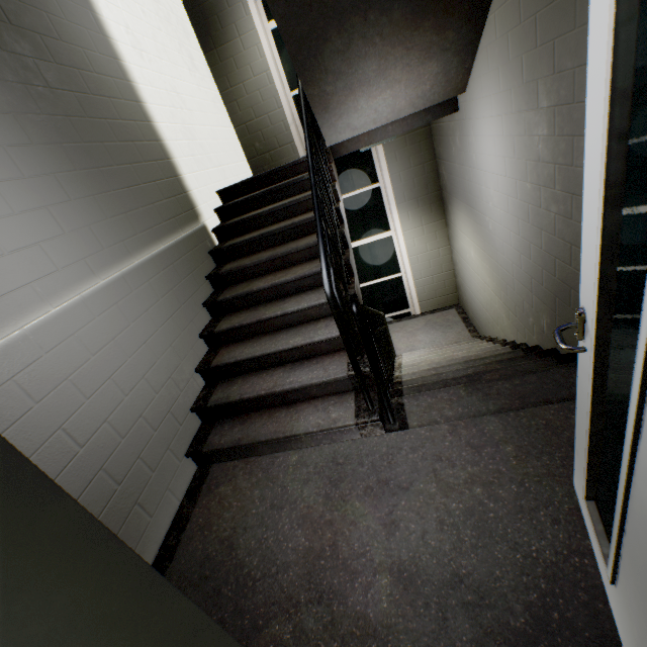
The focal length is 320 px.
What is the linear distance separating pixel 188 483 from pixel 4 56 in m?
2.93

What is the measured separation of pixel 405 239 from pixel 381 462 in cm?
479

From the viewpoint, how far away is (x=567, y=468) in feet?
5.40

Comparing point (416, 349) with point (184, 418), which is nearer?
point (184, 418)

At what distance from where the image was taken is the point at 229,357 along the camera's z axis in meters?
2.79

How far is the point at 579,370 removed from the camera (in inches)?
47.5

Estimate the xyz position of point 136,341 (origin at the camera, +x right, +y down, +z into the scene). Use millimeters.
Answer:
(-1319, 125, 2287)

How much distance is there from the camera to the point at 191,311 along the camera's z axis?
2.98 m

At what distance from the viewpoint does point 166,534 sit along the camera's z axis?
6.93 feet

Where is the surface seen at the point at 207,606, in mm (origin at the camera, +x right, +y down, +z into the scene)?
(-595, 1453, 1663)

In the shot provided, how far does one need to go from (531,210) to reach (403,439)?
6.82 feet

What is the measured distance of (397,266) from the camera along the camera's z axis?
646 centimetres

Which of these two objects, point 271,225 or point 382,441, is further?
point 271,225

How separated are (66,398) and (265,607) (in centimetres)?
148

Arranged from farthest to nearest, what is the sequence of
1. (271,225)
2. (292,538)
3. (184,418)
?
1. (271,225)
2. (184,418)
3. (292,538)

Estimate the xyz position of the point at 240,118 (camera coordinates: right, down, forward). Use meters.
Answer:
(-1.35, -3.31, 5.23)

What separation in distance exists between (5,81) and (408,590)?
11.2 feet

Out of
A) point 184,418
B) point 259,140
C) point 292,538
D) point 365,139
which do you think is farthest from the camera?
point 259,140

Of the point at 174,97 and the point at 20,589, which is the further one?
the point at 174,97

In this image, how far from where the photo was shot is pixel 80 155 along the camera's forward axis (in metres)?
2.23

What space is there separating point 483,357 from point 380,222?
11.9ft

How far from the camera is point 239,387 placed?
2658 mm

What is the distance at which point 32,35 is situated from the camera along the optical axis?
2.11 meters
